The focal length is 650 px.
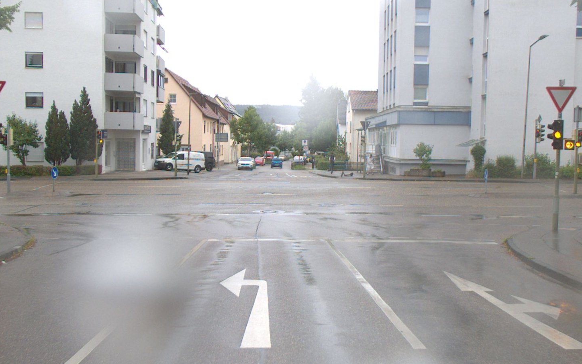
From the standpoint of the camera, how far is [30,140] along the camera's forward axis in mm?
44026

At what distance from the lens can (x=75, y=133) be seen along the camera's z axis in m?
45.2

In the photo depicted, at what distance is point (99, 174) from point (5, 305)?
3803 centimetres

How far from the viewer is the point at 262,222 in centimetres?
2105

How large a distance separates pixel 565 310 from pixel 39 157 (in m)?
45.3

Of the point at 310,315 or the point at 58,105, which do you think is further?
the point at 58,105

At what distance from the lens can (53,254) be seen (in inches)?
523

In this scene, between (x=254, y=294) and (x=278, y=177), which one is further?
(x=278, y=177)

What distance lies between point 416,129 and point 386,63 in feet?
31.9

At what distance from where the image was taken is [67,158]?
44917mm

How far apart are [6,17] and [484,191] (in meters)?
23.4

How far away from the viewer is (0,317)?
22.5 ft

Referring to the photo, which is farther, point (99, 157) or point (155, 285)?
point (99, 157)

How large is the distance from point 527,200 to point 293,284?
23.2 metres

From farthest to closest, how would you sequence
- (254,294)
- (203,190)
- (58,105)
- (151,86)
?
(151,86)
(58,105)
(203,190)
(254,294)

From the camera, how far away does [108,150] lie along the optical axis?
169 ft

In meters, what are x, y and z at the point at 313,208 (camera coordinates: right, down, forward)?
(0.91, 1.02, 26.30)

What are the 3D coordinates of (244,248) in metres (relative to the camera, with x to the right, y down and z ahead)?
(-0.96, 1.32, 13.54)

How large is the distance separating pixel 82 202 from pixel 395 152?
1202 inches

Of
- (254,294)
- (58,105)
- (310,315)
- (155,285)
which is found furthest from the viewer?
(58,105)

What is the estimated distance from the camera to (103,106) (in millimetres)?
47612

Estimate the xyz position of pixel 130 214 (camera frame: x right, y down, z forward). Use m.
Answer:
(-6.09, 1.17, 24.62)

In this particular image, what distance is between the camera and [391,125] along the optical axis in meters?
55.5
